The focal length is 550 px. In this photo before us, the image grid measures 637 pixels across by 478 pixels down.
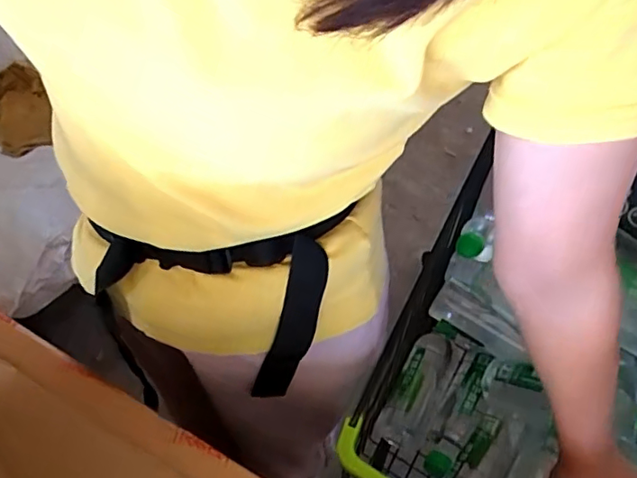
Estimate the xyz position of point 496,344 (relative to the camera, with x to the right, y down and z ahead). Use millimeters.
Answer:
(252, 149, 787)

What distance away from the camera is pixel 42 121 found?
1.050 m

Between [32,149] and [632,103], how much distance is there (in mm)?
1028

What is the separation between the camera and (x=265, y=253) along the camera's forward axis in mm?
401

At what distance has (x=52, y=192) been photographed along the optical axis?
0.937 meters

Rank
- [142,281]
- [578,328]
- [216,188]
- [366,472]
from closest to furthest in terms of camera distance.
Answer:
[216,188], [578,328], [142,281], [366,472]

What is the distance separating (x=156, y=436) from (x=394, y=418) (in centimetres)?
39.6

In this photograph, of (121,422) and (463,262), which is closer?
(121,422)

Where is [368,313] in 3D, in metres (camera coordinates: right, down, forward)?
(0.042, 0.063, 0.467)

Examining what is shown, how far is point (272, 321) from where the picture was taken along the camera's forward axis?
0.420 metres

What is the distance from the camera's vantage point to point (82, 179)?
375 millimetres

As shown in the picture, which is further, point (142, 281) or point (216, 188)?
point (142, 281)

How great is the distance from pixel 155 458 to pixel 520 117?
342 mm

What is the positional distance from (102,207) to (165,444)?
18.4 cm

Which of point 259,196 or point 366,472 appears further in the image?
point 366,472

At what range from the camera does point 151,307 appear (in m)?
0.425

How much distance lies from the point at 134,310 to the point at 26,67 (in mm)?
905

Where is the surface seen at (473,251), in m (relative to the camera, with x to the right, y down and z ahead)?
(0.203, 0.016, 0.727)

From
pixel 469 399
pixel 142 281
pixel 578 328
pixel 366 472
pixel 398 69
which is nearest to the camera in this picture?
pixel 398 69

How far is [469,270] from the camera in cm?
77.0

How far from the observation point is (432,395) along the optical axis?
73.4cm

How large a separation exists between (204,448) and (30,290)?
1.951ft

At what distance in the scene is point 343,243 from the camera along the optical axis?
41.2cm
